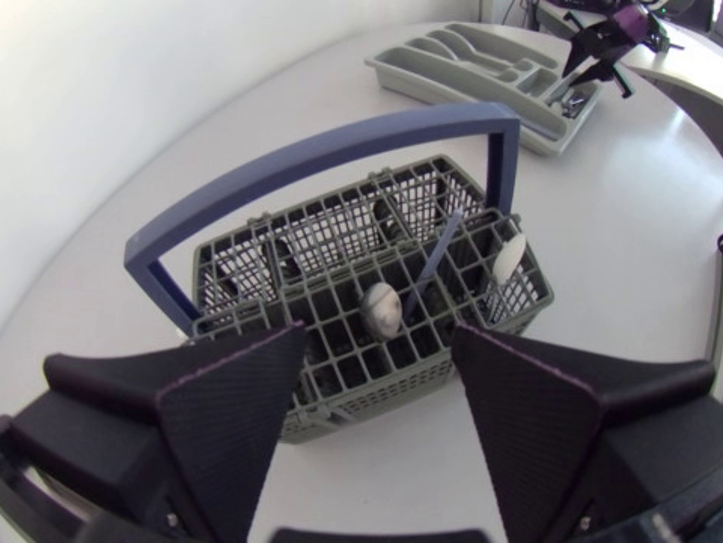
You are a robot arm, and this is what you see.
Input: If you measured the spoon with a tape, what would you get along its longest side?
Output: I'd put the spoon at 3.1 cm.
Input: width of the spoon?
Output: I'd put it at 2.2 cm.
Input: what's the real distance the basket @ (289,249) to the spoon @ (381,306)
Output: 9.8 cm or so.
